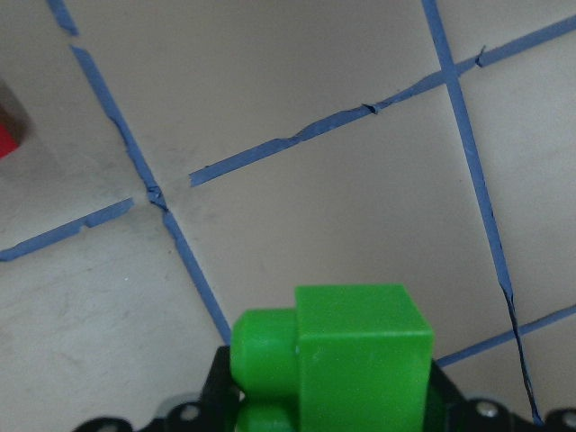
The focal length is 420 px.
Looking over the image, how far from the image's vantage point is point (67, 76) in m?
0.325

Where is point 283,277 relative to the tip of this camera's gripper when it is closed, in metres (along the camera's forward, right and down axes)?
(0.224, -0.018, -0.001)

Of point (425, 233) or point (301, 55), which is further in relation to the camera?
point (425, 233)

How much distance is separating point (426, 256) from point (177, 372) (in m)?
0.260

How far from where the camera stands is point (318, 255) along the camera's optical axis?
1.255 ft

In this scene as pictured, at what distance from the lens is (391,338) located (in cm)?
11.4

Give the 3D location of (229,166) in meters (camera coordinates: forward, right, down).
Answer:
(0.353, -0.050, -0.041)

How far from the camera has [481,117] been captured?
1.182ft

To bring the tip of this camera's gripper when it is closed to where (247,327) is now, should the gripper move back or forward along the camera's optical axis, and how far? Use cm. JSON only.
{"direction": "back", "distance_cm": 3.1}

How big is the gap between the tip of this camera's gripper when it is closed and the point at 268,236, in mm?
219

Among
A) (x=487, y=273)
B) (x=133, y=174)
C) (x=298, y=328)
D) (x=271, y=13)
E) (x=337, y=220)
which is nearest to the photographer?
(x=298, y=328)

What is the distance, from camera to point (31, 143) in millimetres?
334

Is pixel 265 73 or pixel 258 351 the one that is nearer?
pixel 258 351

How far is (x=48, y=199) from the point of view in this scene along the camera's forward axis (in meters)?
0.347

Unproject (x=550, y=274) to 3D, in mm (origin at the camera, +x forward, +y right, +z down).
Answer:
(408, 254, 57)

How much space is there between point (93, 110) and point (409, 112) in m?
0.259

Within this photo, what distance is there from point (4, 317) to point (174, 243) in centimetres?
16.6

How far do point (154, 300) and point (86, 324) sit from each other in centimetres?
6.5

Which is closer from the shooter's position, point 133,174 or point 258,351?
point 258,351

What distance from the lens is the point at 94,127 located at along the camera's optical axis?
13.25 inches

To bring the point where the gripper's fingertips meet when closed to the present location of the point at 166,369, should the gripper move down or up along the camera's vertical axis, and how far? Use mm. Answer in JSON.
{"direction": "down", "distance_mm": 88}

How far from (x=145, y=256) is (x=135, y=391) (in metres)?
0.139

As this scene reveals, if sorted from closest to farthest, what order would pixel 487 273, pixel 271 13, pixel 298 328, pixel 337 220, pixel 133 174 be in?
1. pixel 298 328
2. pixel 271 13
3. pixel 133 174
4. pixel 337 220
5. pixel 487 273

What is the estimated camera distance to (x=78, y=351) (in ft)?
1.264

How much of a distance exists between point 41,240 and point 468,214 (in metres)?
0.376

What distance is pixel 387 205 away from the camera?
1.237ft

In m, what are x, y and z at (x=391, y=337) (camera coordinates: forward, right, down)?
(0.114, 0.028, 0.033)
